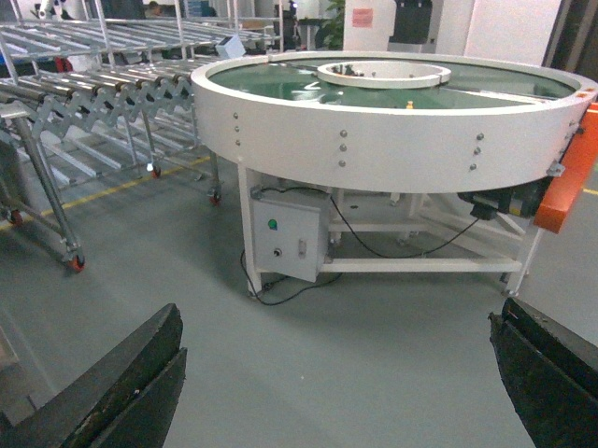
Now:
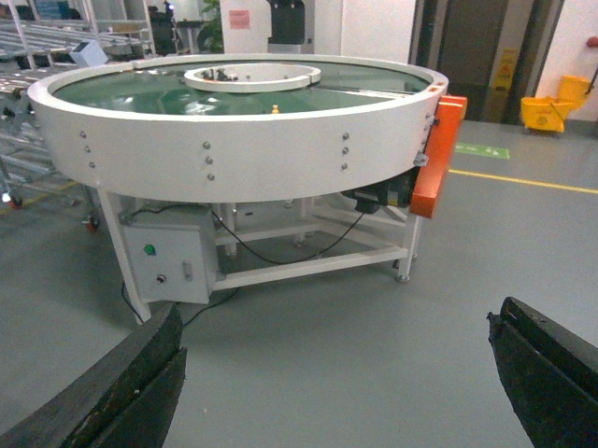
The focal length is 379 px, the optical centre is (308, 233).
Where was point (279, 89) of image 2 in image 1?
[408, 86]
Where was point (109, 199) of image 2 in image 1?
[246, 174]
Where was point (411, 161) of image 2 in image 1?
[544, 169]
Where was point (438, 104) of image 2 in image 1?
[586, 111]
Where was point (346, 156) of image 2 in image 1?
[477, 156]
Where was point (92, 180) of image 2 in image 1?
[234, 156]
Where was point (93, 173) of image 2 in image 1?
[238, 150]
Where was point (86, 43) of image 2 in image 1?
[229, 37]
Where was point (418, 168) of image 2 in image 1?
[550, 178]
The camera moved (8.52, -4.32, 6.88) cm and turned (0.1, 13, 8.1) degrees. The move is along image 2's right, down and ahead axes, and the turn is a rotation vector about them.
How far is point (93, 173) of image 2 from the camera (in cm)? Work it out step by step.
In image 1: (238, 150)
Lens distortion: small
Corrected for the turn = (238, 150) rotated by (-0.1, -13, -8.1) degrees = (132, 162)
Parallax in x = 132 - 93 = 39 px
Pixels from centre = 132 - 308 = -176 px
Depth = (focal length · move right - pixels from centre · move ahead) / parallax = (379 · 8.52 - (-176) · 6.88) / 39 = (3229.08 - (-1210.88)) / 39 = 4439.96 / 39 = 113.8 cm
